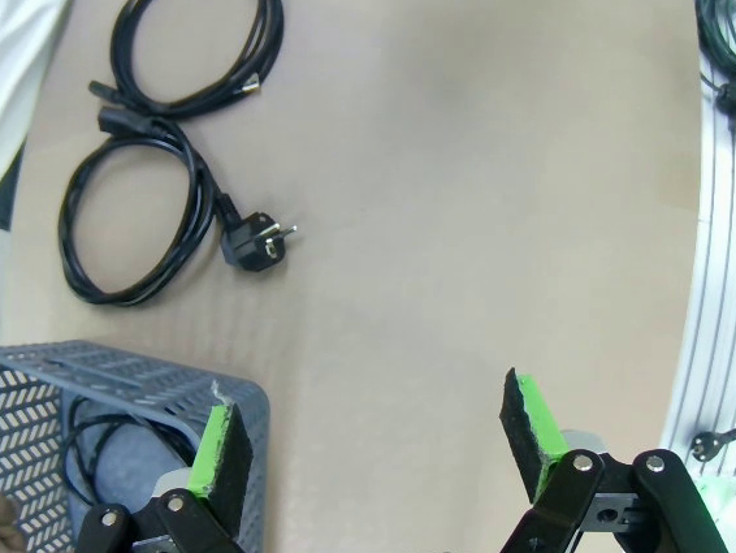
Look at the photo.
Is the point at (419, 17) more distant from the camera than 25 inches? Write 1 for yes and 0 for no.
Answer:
0
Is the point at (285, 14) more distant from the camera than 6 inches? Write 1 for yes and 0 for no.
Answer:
1
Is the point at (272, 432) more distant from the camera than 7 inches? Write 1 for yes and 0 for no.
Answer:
1
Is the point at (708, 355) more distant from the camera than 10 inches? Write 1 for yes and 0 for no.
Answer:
1
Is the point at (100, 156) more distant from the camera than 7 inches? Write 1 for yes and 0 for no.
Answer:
1
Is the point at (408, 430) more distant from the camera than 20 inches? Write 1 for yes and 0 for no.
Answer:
0
